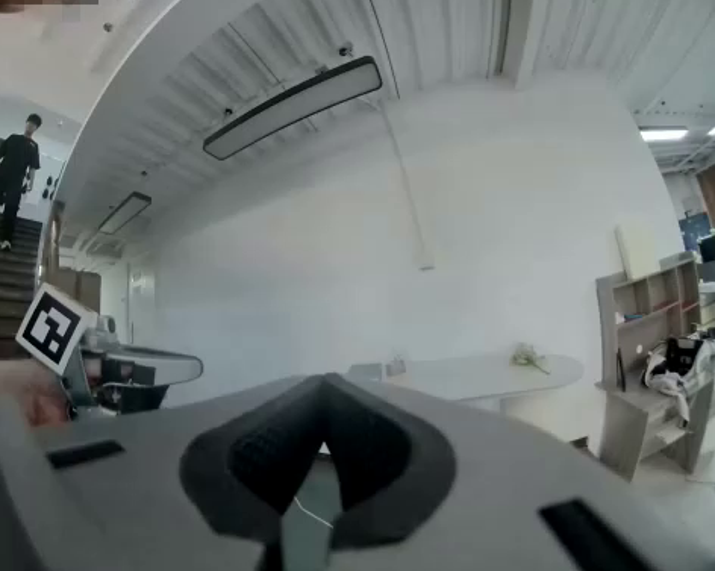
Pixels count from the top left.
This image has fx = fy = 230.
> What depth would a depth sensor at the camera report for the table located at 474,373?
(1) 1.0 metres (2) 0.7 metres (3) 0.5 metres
1
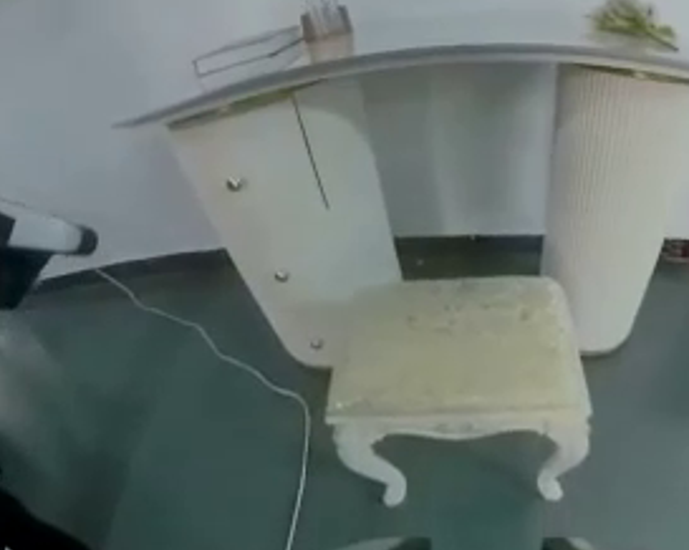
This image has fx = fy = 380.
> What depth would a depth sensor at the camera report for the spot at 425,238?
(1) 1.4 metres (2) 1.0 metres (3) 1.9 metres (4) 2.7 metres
1
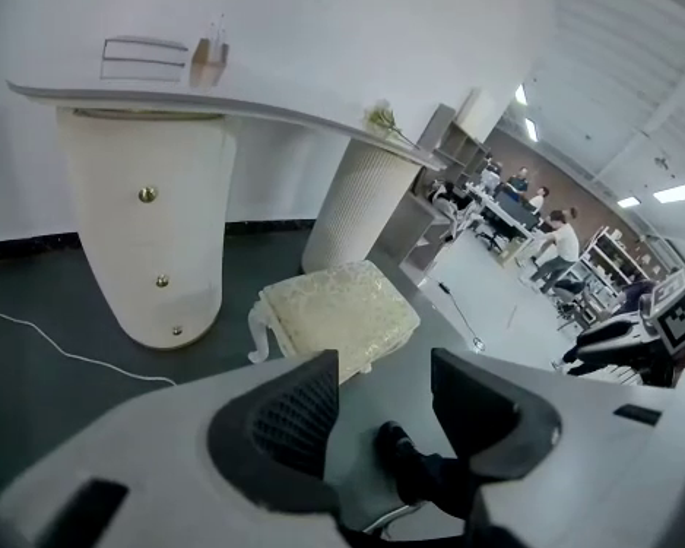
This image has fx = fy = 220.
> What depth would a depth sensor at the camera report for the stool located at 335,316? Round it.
0.5 metres
